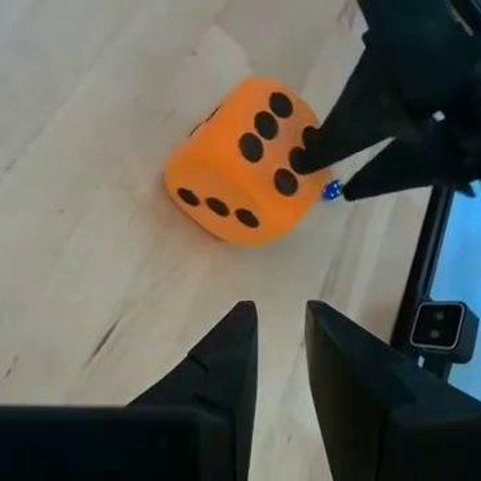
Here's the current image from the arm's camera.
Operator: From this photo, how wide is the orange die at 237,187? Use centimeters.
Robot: 10.5
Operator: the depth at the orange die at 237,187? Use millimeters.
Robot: 252
